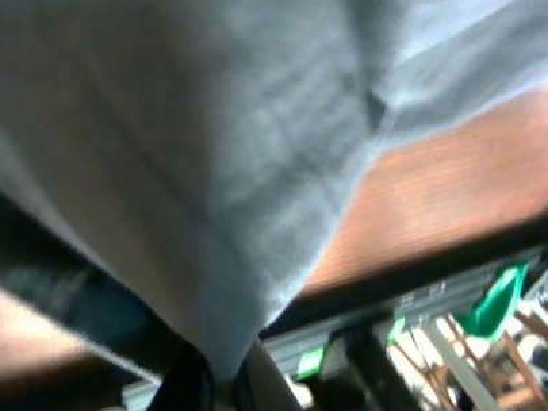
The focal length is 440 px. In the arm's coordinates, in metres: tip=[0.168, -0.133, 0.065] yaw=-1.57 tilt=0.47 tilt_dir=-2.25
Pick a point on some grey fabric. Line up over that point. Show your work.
Grey fabric: at (173, 92)
Where the gripper would land: (137, 151)
Gap right in the picture ≈ 0.015 m
Gap up in the picture ≈ 0.015 m
Picture right, in the arm's axes = (cos(yaw), sin(yaw)) = (cos(-1.57), sin(-1.57)) = (0.001, -1.000)
Picture up, in the arm's axes = (-sin(yaw), cos(yaw)) = (1.000, 0.001)
Move = gap right × picture right + gap up × picture up = 0.015 × (0.001, -1.000) + 0.015 × (1.000, 0.001) = (0.015, -0.015) m
Goal = tip + move = (0.168, -0.133) + (0.015, -0.015) = (0.183, -0.148) m
Distance to move = √(0.015² + (-0.015)²) = 0.021 m
Already lined up (within 0.02 m)? 0.021 ≥ 0.02, so no
